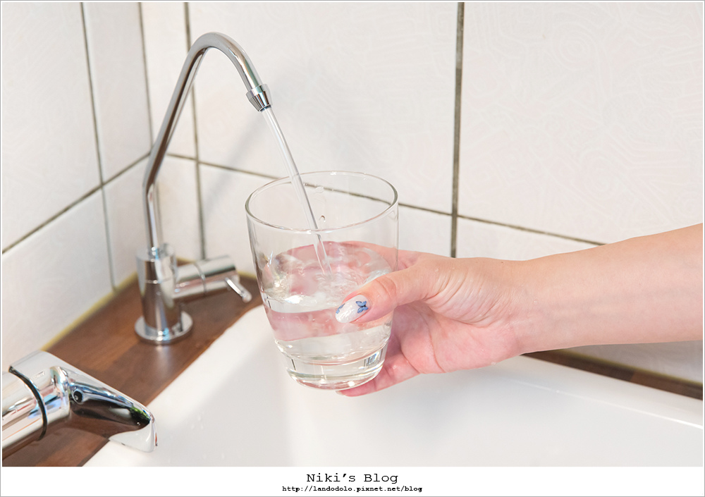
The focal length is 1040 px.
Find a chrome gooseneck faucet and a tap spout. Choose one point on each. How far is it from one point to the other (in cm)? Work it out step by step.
Chrome gooseneck faucet: pixel (158, 252), depth ≈ 69.6 cm
Tap spout: pixel (176, 106), depth ≈ 64.5 cm
Difference across the image ≈ 9.3 cm
Depth difference = 69.6 - 64.5 = 5.1 cm
Distance = sqrt(difference across the image^2 + depth difference^2) = sqrt(9.3^2 + 5.1^2) = 10.6 cm
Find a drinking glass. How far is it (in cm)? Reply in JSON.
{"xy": [323, 271], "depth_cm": 56.1}
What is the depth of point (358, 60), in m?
0.667
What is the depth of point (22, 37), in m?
0.629
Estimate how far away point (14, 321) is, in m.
0.661
